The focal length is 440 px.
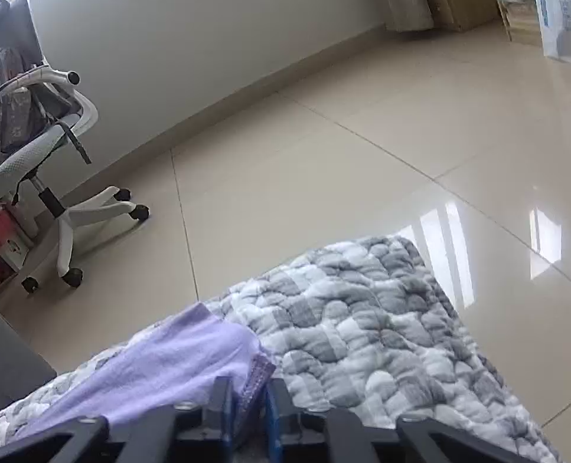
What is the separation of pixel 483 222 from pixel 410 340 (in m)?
0.72

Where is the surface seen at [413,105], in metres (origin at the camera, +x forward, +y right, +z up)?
(1.381, 0.428, 0.424)

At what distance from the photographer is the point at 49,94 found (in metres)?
1.30

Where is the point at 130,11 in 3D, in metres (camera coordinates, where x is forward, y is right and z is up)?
(1.788, -0.693, 1.056)

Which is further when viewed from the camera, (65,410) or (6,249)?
(6,249)

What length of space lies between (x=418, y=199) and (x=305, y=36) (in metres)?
1.40

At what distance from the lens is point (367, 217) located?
0.99 meters

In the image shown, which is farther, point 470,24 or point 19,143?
point 470,24

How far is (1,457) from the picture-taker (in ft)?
0.20

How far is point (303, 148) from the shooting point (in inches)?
56.48

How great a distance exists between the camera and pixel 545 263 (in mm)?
677

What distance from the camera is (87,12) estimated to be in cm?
173.3

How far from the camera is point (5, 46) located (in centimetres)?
129.0

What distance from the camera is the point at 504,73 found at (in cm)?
132.8

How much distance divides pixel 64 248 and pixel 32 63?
2.247 ft

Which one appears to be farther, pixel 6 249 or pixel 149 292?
pixel 6 249

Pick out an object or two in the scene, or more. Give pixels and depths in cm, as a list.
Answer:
- backpack (23, 126): 126.1 cm
- tiled floor (419, 156): 111.7 cm
- lilac garment (171, 362): 17.8 cm

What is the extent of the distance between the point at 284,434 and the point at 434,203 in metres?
0.91
